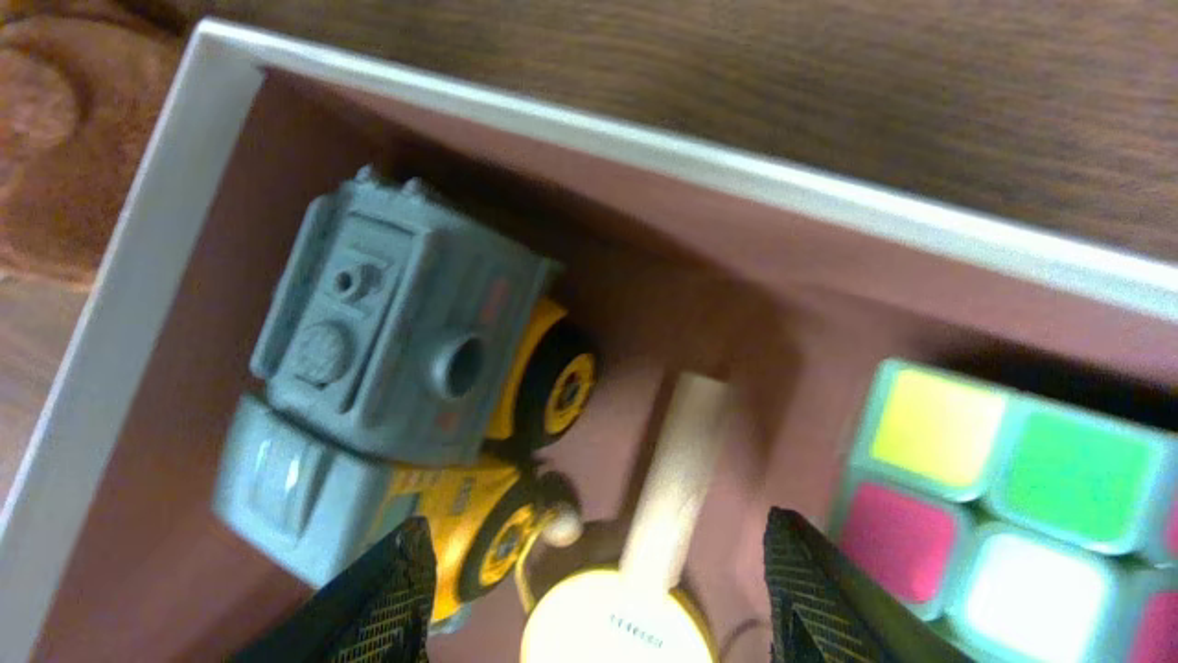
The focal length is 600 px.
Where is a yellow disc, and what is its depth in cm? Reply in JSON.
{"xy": [578, 376], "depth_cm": 15.7}
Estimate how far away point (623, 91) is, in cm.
18.7
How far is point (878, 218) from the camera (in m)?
0.07
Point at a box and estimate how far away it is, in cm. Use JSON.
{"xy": [967, 284], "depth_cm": 8.1}
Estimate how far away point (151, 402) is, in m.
0.13
